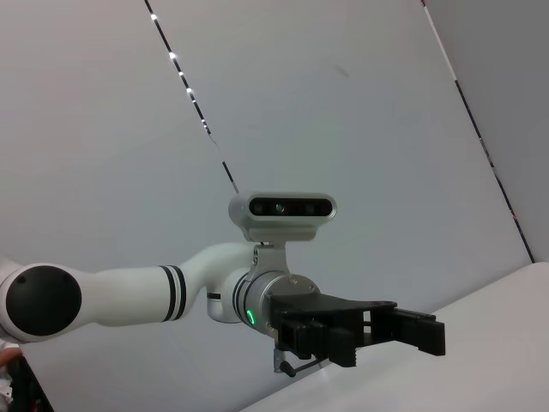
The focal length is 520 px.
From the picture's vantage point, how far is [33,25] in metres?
0.748

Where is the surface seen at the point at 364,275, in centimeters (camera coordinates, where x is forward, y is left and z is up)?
(86.2, -14.1, -11.3)

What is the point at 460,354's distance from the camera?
27.50 inches

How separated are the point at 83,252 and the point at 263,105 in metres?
0.354

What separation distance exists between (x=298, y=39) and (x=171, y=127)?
23.9cm

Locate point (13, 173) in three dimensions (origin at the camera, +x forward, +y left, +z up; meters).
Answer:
(0.756, 0.385, 0.048)

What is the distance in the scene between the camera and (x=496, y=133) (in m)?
0.826

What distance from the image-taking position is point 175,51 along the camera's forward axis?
2.579 feet

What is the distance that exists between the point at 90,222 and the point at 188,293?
1.102 feet

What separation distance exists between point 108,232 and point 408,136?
0.499 m

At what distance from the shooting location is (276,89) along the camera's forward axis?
2.669 ft

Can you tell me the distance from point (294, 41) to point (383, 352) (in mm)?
500

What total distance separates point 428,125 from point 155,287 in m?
0.556

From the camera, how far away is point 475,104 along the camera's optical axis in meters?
0.840

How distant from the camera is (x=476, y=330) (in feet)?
2.434

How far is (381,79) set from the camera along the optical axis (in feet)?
2.748

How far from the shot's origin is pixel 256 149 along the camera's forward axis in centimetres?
81.7

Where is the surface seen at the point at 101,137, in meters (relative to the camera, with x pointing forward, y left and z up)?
(0.776, 0.265, 0.103)
